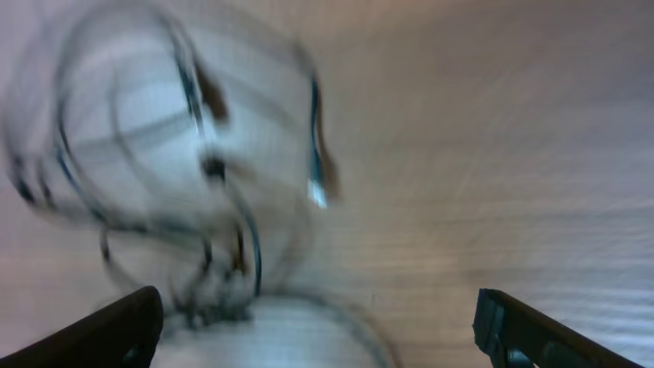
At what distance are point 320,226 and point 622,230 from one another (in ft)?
0.545

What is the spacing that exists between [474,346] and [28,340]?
388 millimetres

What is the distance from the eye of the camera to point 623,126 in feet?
0.551

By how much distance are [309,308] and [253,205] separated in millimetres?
80

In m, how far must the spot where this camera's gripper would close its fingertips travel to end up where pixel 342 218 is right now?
0.120

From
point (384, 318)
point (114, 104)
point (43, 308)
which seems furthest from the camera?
point (43, 308)

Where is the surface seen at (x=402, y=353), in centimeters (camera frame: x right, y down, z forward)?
(5.1, 11.0, 21.3)

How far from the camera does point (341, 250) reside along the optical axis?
21.6 cm

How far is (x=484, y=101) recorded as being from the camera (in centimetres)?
18.4

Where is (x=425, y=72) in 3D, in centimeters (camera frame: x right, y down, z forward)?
(5.9, -6.4, 19.0)

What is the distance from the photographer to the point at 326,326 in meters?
0.225

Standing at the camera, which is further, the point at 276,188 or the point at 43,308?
the point at 43,308

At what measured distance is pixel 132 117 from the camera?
0.815 feet

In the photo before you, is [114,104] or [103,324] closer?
[103,324]

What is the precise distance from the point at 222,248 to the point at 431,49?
0.190 meters

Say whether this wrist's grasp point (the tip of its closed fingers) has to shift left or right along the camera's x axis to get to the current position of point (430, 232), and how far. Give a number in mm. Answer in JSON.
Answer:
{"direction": "right", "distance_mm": 65}

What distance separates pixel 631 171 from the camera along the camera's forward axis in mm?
169

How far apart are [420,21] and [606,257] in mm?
164

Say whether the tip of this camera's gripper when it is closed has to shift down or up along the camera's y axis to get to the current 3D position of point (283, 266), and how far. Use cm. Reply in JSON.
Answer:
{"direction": "down", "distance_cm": 2.3}

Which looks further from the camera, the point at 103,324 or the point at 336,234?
the point at 336,234

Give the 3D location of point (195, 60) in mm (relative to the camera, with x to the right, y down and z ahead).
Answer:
(-89, -85, 229)

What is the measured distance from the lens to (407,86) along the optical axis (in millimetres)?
194

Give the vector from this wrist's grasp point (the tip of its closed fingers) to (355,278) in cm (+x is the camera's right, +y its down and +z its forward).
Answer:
(2.1, 2.7, 12.1)

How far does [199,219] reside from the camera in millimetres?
242

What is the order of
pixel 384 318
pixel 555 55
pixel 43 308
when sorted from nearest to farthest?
1. pixel 555 55
2. pixel 384 318
3. pixel 43 308

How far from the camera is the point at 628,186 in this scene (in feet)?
0.559

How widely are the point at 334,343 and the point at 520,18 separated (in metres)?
0.225
